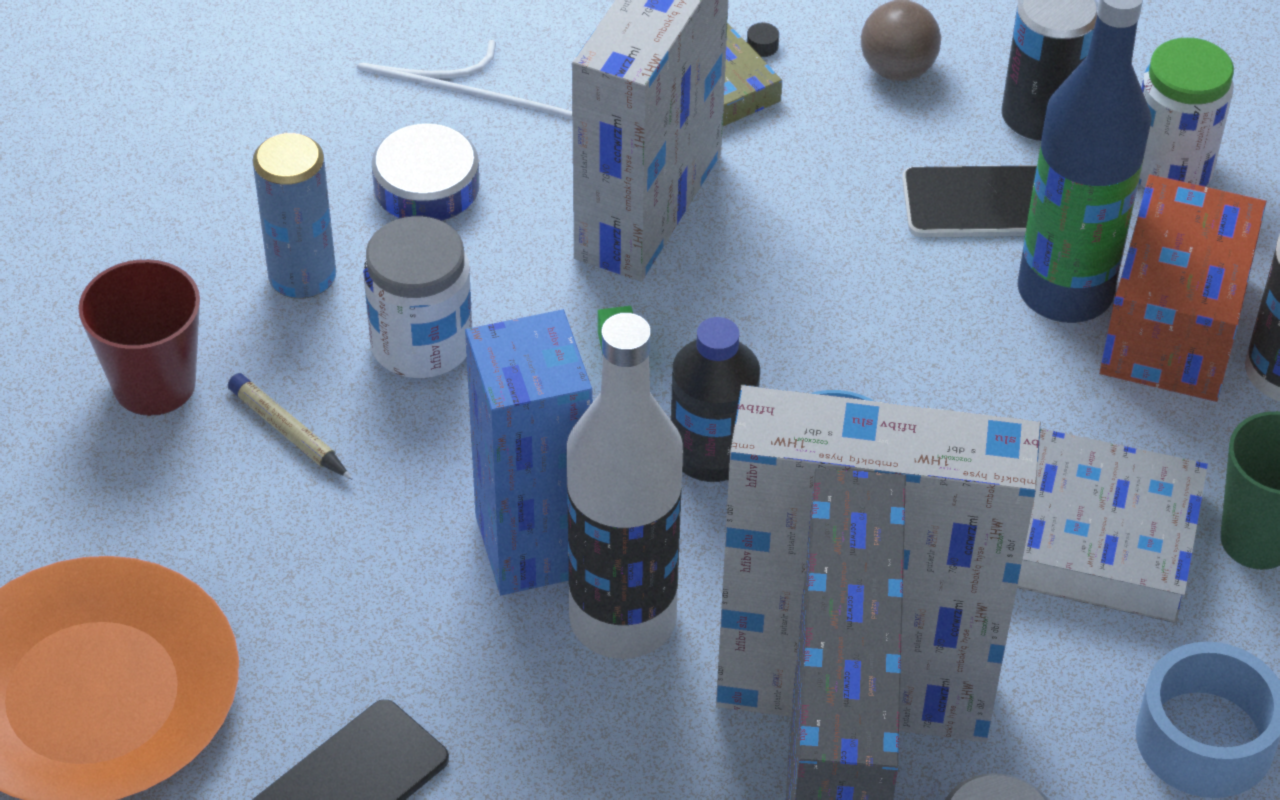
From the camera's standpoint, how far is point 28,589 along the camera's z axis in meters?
1.926

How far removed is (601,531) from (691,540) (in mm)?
185

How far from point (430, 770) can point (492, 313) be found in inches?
16.58

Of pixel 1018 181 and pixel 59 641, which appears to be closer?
pixel 59 641

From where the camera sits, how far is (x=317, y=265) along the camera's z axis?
210.5 centimetres

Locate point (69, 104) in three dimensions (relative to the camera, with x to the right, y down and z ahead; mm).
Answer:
(-470, -244, 2268)

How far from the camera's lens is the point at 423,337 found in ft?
6.686

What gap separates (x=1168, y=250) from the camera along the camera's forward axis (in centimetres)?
205.4

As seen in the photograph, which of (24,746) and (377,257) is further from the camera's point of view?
(377,257)

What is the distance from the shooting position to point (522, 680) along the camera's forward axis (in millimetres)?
1904

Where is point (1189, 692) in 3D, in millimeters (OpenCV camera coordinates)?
(380, 202, 1902)

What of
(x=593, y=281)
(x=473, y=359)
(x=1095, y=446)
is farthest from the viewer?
(x=593, y=281)

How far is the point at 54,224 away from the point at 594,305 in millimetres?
437

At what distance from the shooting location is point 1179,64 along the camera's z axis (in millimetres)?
2142

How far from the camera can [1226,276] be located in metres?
2.038

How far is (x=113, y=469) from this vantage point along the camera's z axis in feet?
6.628

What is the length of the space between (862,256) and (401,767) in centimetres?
58.7
